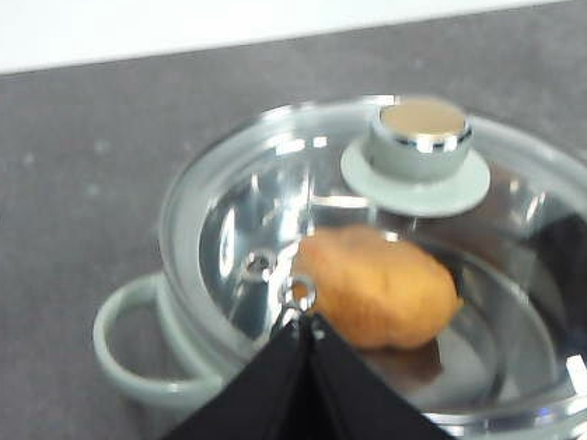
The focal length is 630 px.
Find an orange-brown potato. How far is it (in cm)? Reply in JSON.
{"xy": [387, 293], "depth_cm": 33.1}
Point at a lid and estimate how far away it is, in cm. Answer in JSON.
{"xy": [552, 255], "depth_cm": 37.1}
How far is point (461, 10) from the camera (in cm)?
91.3
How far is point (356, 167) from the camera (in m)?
0.302
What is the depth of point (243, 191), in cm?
36.6
